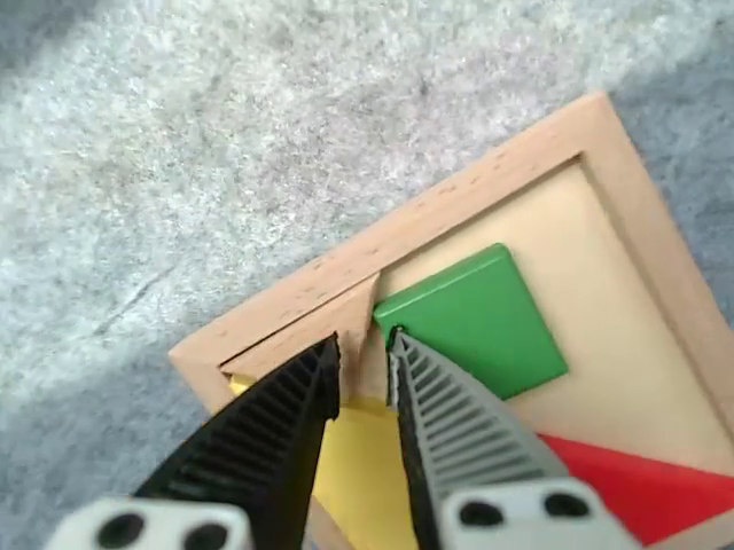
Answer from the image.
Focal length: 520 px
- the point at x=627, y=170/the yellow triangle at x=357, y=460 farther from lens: the yellow triangle at x=357, y=460
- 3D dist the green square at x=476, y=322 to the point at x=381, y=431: 1.5 in
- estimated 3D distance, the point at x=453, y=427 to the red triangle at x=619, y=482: 2.7 in
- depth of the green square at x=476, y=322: 4.8 in
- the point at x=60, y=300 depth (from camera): 5.5 in
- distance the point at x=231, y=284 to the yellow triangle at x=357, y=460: 2.2 in
